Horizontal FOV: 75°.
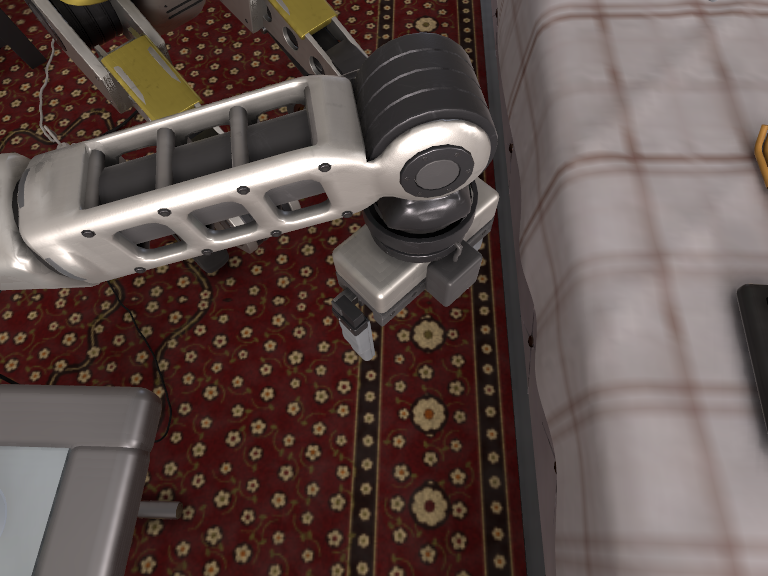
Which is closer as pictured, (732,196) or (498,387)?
(732,196)

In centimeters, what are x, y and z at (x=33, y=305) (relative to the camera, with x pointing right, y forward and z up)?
(-73.3, 105.4, -3.7)

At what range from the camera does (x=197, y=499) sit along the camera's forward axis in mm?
875

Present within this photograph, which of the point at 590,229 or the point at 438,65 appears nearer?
the point at 438,65

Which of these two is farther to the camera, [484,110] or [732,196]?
[732,196]

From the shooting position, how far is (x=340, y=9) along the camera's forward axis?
1.438m

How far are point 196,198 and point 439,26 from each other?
1.369 m

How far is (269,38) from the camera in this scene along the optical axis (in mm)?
1394

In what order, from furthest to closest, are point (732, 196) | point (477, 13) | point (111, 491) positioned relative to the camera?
point (477, 13) > point (732, 196) > point (111, 491)

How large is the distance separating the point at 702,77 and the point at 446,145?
0.599m

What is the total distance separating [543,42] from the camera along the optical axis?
704mm

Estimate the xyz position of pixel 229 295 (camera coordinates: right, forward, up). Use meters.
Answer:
(-0.321, 1.048, -0.016)

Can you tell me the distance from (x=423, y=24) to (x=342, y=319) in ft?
4.253

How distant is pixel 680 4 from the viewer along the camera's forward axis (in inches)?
27.42

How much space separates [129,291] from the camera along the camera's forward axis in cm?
106.0

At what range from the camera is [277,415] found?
3.066 feet

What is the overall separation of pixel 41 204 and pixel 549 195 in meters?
0.551

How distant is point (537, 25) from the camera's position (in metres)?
0.726

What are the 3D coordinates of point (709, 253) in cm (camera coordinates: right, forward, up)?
(33.9, 52.5, 3.6)

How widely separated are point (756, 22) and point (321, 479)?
0.946 metres

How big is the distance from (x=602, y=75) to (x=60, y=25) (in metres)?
0.697

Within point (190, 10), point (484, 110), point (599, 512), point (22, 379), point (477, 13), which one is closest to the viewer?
point (484, 110)

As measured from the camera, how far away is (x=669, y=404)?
457 millimetres
